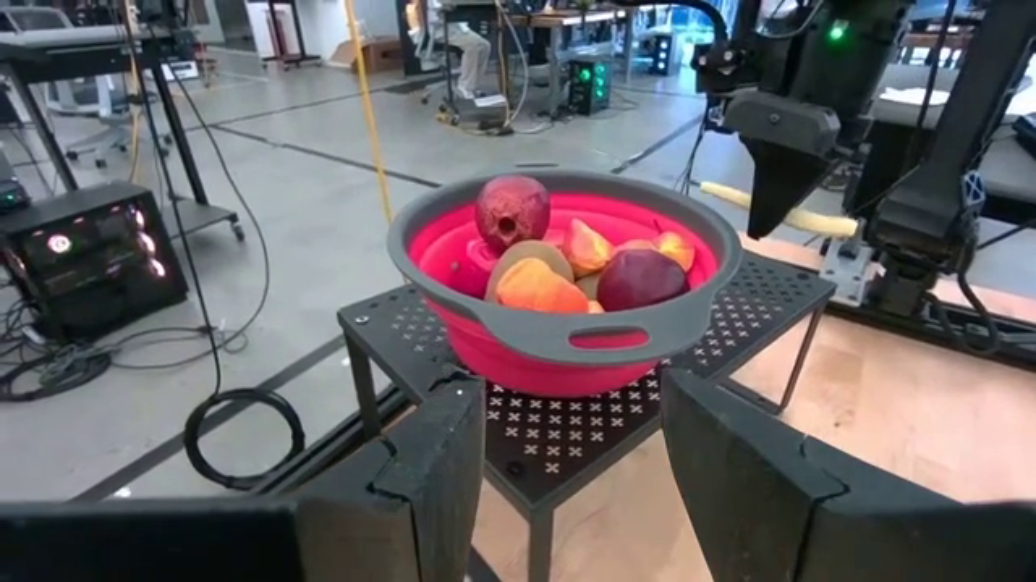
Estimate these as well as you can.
Not the length, the width: how wide is the fruit at [512, 204] (millimetres)?
=> Approximately 43 millimetres.
distance from camera to the fruit at [512, 204] (millimetres)?
=> Roughly 300 millimetres.
